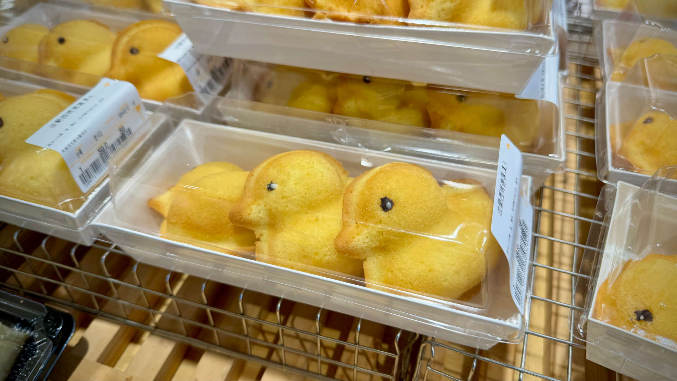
**Roughly how long would you say the price label sticker at (513, 219) is in millimetres?**
68 mm

